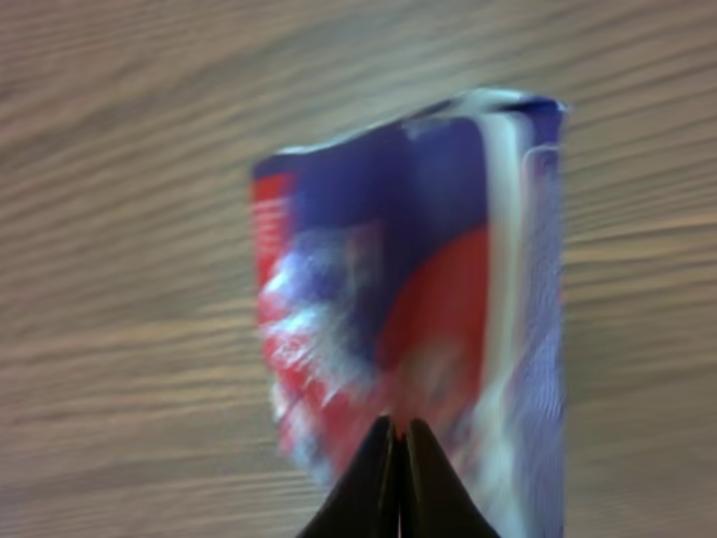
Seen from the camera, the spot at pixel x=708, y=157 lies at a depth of 8 in.
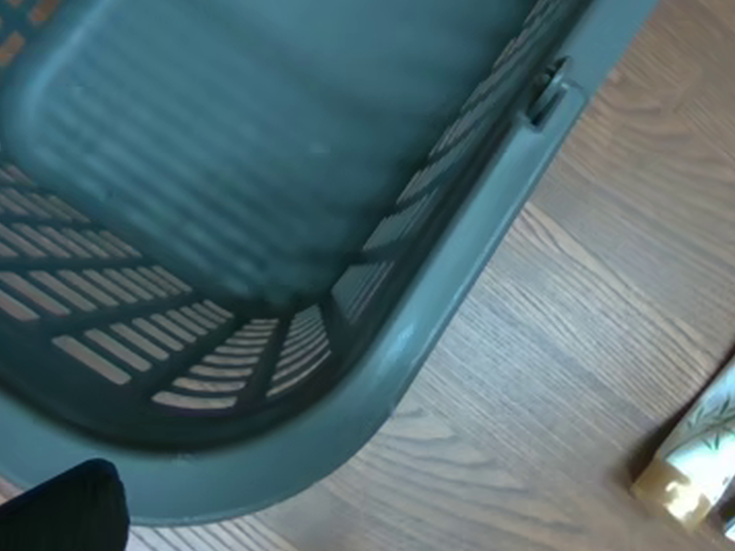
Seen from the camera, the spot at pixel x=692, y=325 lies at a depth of 18 in.
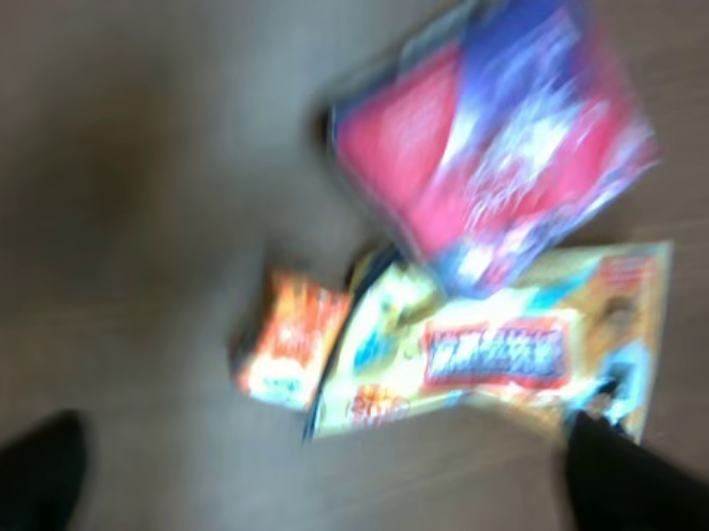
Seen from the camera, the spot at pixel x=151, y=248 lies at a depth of 11 in.
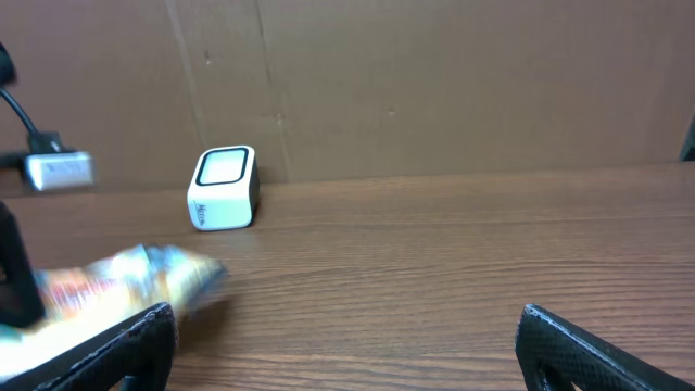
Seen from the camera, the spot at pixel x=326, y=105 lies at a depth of 23 in.
